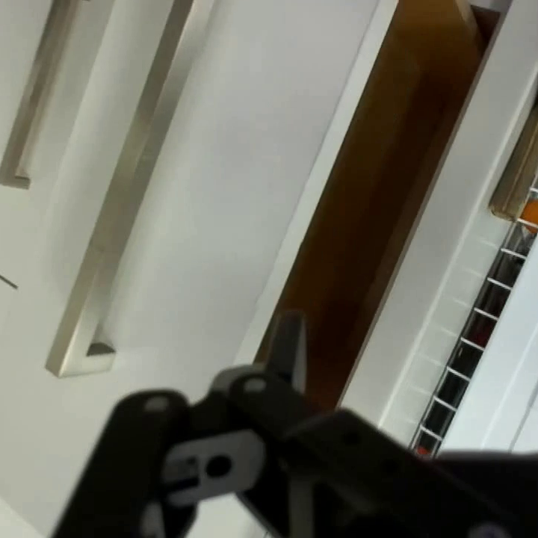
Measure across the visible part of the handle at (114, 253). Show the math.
Real size ≈ 17.6 cm
Opposite edges: (74, 375), (187, 38)
Size in the image = √((187 - 74)² + (375 - 38)²) = 355 px
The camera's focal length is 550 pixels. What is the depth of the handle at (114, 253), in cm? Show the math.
Depth = focal length · real size / size in the image = 550 · 17.6 / 355 = 27.3 cm
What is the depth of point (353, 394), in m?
0.446
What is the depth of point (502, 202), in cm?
43.7
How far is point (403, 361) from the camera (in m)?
0.432
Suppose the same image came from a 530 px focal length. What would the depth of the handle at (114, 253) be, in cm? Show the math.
Depth = focal length · real size / size in the image = 530 · 17.6 / 355 = 26.3 cm
